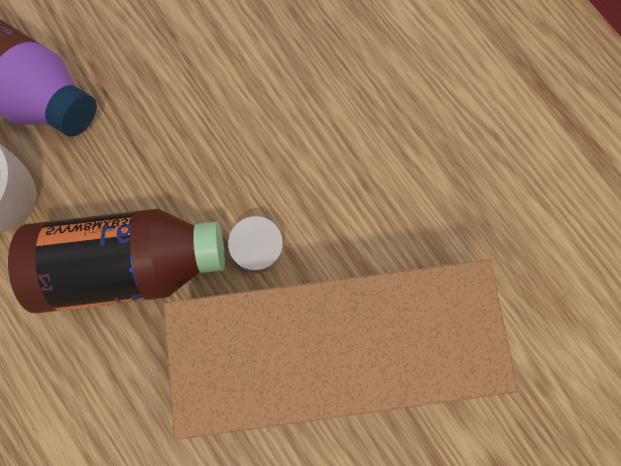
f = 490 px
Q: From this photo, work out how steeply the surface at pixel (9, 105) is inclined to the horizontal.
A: 59°
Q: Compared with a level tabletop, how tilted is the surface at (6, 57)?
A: 8°
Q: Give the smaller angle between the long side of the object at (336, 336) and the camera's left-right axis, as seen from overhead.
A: 8°
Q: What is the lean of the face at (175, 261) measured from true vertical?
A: 49°
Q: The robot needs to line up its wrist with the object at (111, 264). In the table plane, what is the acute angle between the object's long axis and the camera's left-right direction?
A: 7°
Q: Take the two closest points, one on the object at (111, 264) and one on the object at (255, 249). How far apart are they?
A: 0.004 meters
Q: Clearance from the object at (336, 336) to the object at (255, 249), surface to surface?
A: 0.015 meters
